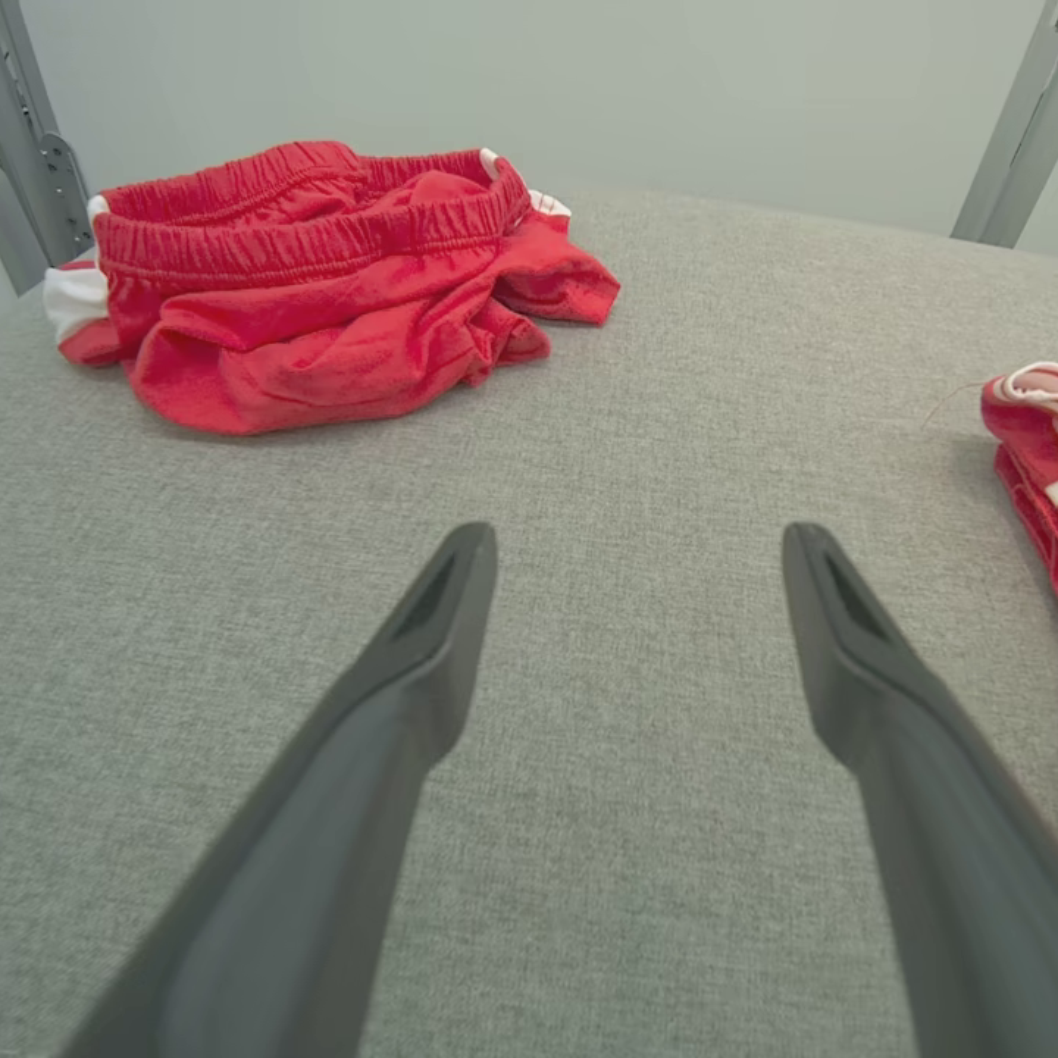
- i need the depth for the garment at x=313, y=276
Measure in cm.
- Roughly 24.3 cm from the viewpoint.
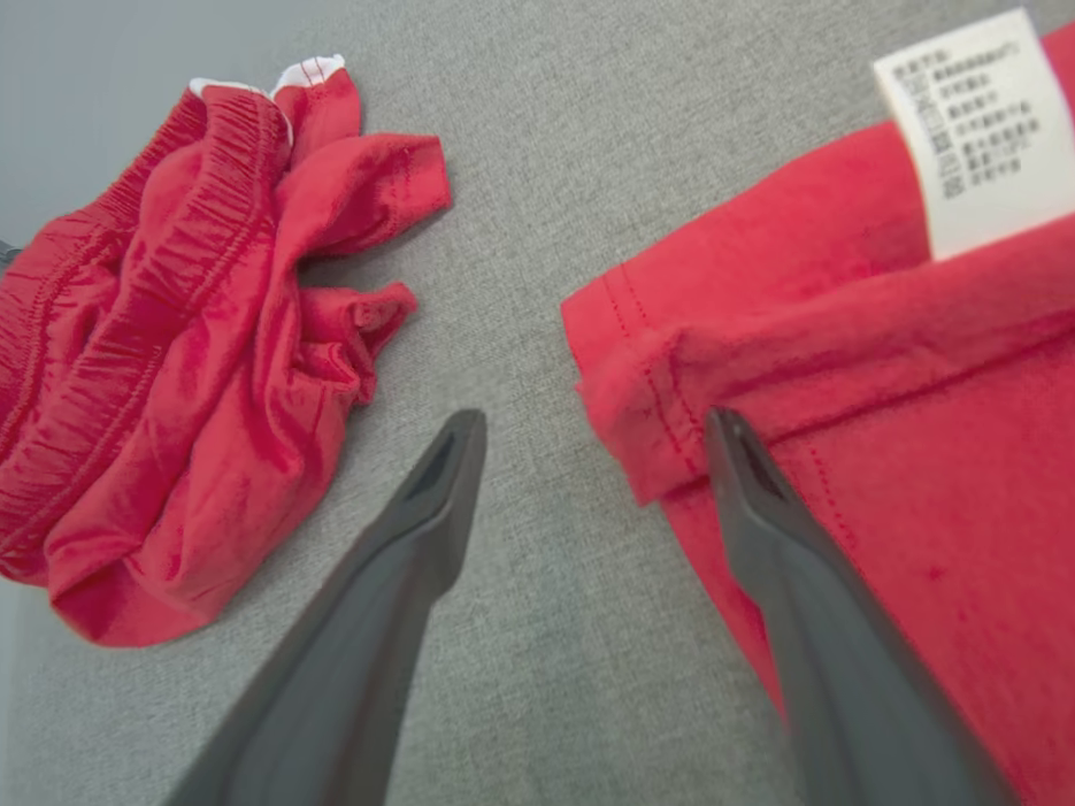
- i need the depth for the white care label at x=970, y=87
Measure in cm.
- Roughly 8.2 cm from the viewpoint.
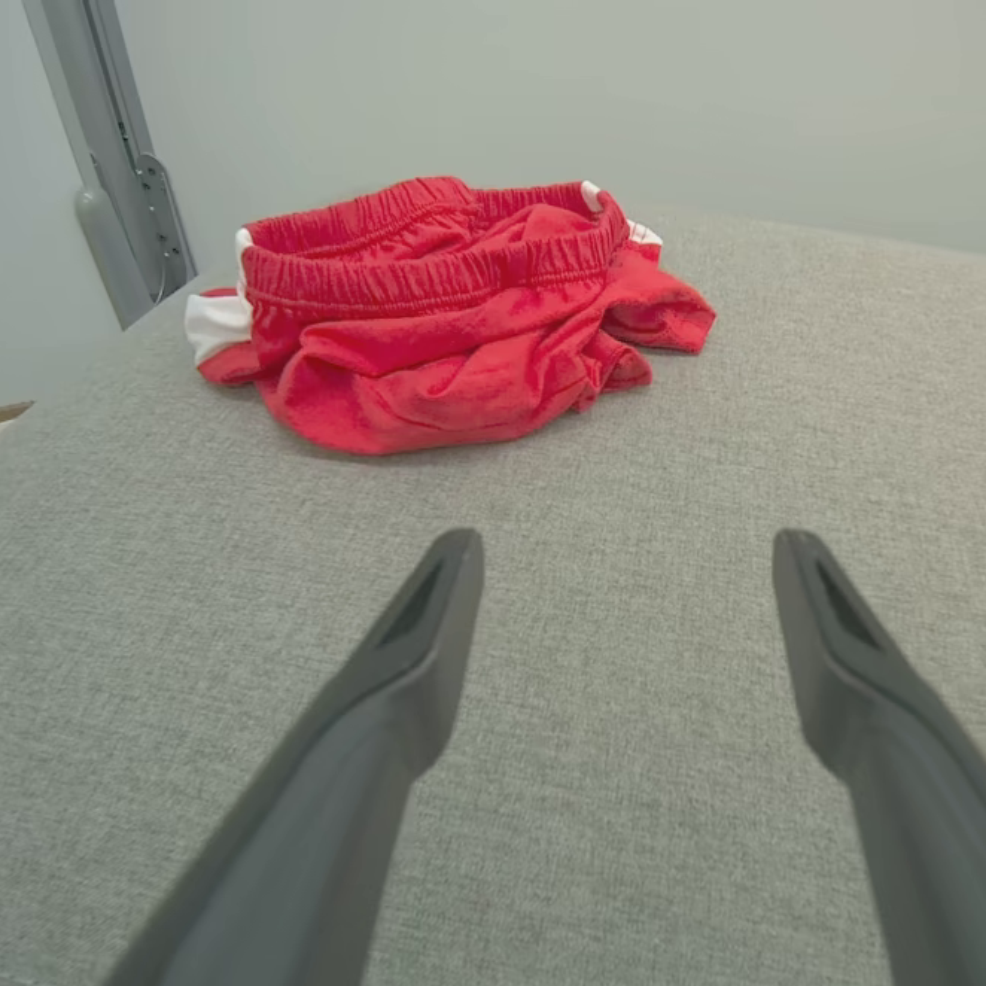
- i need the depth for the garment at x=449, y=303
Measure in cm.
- Roughly 26.5 cm from the viewpoint.
